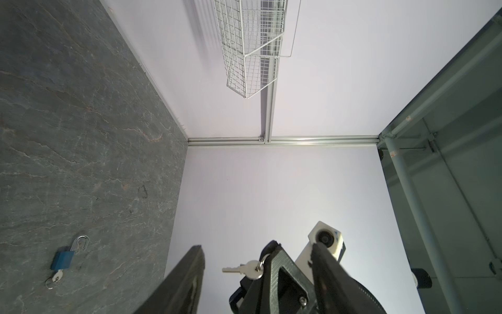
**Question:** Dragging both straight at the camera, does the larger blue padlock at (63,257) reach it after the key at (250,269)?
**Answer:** yes

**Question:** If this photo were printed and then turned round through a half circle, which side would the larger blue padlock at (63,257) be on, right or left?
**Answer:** right

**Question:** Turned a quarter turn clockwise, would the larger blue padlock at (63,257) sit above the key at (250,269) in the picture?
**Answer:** yes

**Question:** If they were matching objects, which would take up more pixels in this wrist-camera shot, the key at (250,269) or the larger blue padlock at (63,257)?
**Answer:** the key

